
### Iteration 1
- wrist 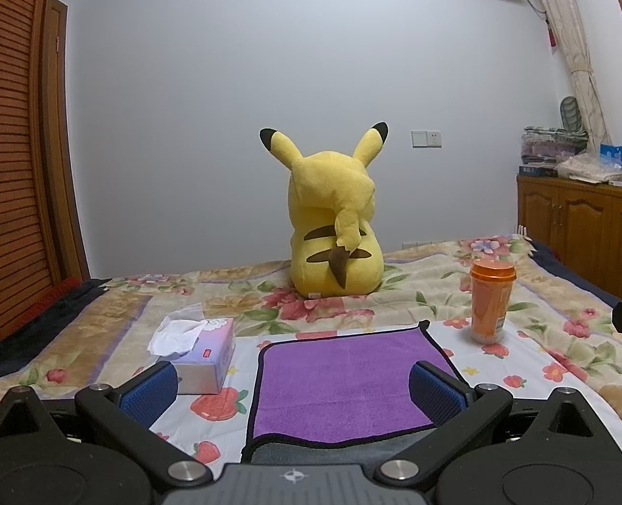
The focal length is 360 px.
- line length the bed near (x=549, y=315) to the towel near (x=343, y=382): 20 inches.
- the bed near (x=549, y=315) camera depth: 26 inches.
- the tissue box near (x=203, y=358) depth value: 18 inches.

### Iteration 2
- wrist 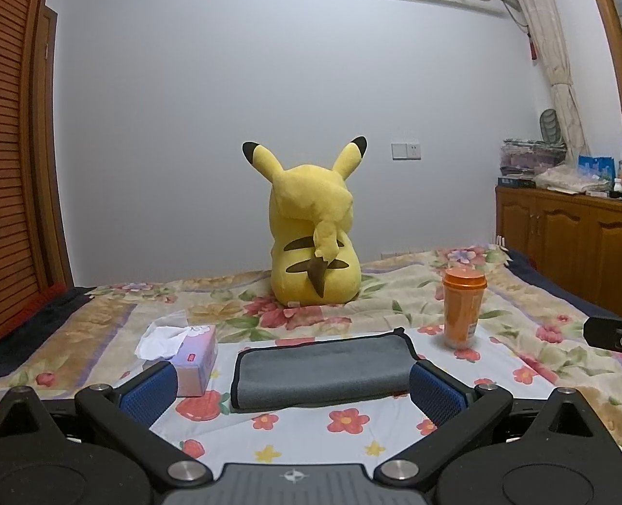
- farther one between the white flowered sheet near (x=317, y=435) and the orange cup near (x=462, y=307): The orange cup.
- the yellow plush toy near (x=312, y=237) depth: 35 inches.
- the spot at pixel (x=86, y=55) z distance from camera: 61 inches.
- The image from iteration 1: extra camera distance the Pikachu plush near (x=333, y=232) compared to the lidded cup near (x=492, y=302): 13 inches.
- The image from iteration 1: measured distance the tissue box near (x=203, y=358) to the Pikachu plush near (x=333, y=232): 19 inches.
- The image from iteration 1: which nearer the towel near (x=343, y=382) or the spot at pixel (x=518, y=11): The towel near (x=343, y=382).
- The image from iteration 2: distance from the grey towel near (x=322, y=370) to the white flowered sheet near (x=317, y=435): 6 inches.
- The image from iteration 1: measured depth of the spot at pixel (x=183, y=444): 14 inches.
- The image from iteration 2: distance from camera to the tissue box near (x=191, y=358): 19 inches.
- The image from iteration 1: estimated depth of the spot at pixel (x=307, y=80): 67 inches.
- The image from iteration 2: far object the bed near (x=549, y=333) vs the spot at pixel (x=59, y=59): The spot at pixel (x=59, y=59).
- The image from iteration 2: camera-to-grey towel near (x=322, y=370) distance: 21 inches.
